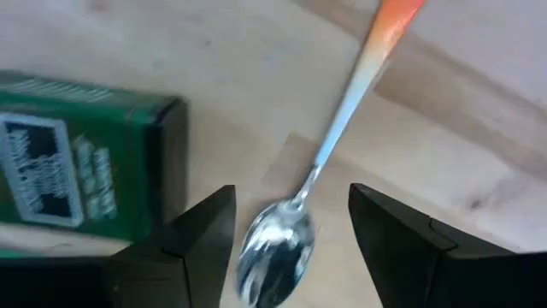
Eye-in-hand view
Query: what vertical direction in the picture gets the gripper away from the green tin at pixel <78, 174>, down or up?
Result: down
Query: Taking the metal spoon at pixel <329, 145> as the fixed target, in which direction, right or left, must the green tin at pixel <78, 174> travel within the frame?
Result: right
